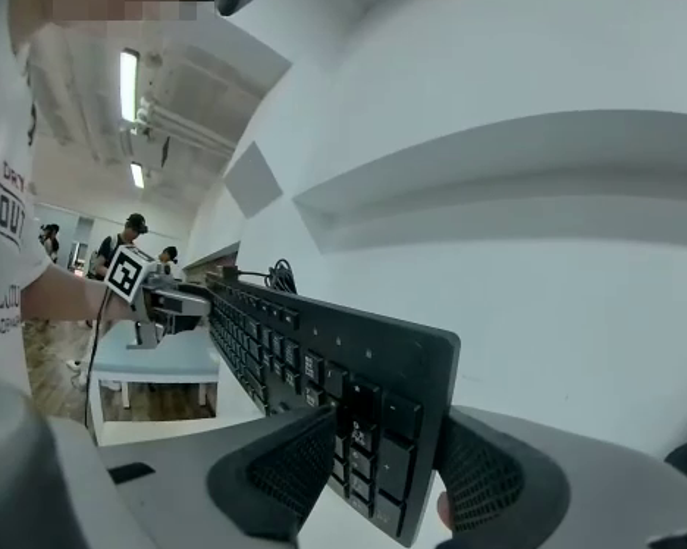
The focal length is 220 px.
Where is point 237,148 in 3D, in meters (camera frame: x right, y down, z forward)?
(-0.517, -0.592, 0.978)

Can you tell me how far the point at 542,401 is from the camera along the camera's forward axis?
247mm

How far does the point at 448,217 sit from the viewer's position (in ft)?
1.591

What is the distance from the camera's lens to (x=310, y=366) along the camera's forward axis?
10.9 cm

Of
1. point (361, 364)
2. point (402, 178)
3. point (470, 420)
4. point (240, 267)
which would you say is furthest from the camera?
point (240, 267)

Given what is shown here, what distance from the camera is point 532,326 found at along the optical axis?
0.981ft

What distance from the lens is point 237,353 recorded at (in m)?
0.186

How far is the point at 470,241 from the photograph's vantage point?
43.1cm

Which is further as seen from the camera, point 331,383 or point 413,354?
point 331,383

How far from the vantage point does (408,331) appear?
0.234 feet

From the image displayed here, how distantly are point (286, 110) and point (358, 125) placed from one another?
34.5cm

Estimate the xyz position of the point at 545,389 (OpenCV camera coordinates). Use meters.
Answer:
(0.339, 0.196, 0.250)

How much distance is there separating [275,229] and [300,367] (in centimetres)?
66.3

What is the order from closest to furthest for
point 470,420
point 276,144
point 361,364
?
point 470,420 < point 361,364 < point 276,144

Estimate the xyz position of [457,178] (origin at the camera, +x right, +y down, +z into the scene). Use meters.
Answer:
(0.261, -0.237, 0.466)

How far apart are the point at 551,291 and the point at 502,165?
0.281m

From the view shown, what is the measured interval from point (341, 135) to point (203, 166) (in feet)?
11.415

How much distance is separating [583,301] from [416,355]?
41.5 cm

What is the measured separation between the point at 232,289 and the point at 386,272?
44.9cm

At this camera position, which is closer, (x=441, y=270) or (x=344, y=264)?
(x=441, y=270)

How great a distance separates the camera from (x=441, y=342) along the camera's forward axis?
0.204 ft

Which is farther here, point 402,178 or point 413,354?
point 402,178

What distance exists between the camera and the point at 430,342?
65 mm
